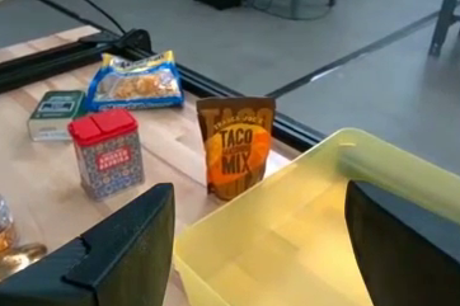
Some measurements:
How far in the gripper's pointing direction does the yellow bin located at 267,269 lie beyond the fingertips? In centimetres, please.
The yellow bin located at 267,269: 21.8 centimetres.
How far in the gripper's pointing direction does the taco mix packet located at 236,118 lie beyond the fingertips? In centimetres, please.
Looks like 29.1 centimetres.
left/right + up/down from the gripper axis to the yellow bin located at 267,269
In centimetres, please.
Go 2.3 centimetres right and 19.6 centimetres down.
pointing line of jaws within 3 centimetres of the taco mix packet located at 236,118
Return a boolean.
False
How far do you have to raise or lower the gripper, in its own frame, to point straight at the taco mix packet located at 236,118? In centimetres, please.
Move the gripper 7.4 centimetres down.
